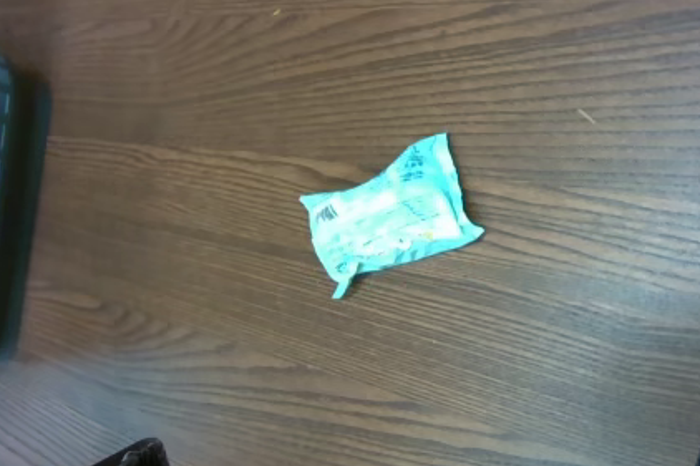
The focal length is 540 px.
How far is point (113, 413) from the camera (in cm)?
53.1
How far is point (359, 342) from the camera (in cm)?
40.9
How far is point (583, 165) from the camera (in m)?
0.342
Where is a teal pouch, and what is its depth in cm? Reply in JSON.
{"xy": [387, 223], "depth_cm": 36.1}
